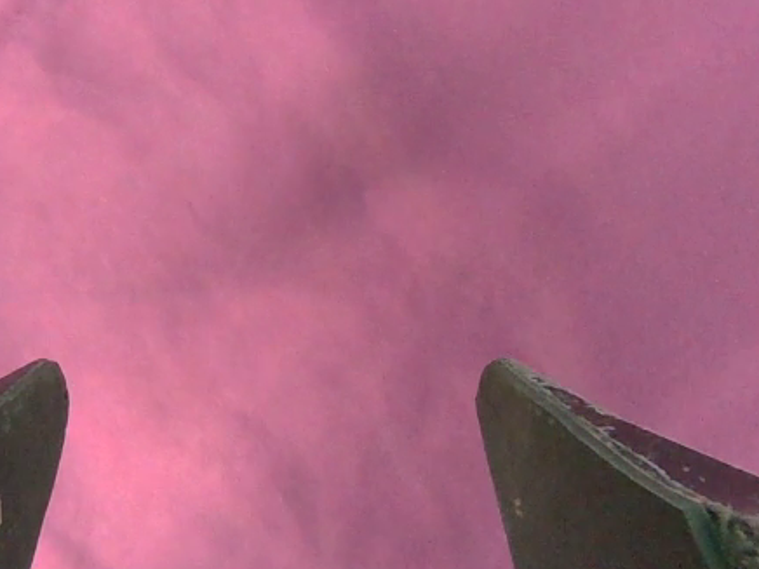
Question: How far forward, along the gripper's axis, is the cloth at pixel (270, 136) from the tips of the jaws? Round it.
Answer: 13 centimeters or so.

